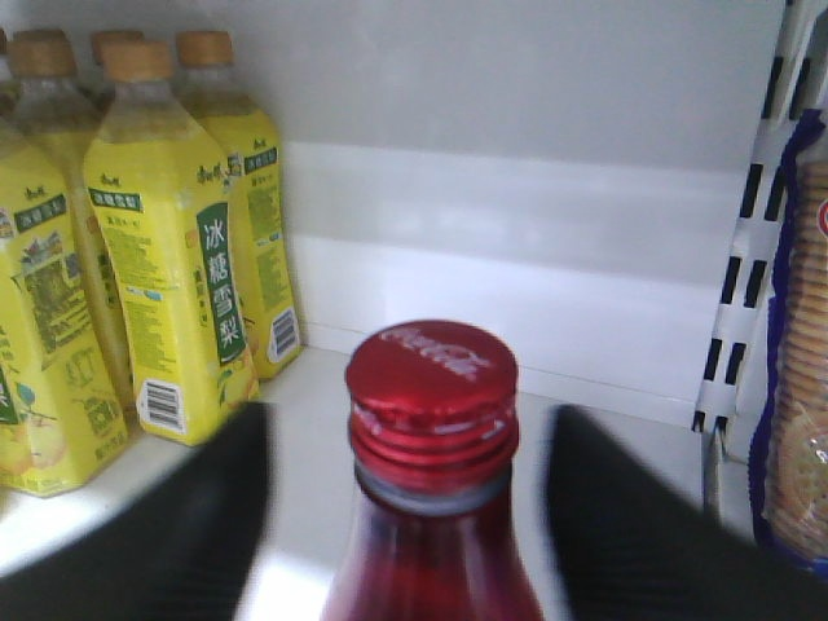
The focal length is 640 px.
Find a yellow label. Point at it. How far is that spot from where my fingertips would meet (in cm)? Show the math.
Where the fingertips would meet: pixel (416, 449), depth ≈ 12.0 cm
Yellow label: pixel (159, 193), depth ≈ 31.7 cm
Forward = object depth − fingertip depth = 31.7 − 12.0 = 19.7 cm
Right of the fingertips ≈ -12.6 cm
Down from the fingertips ≈ -7.8 cm
Distance = √(forward² + right² + down²) = √(19.7² + (-12.6)² + (-7.8)²) = 24.7 cm
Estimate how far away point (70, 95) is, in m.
0.335
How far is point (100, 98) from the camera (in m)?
0.341
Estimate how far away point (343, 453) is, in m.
0.379
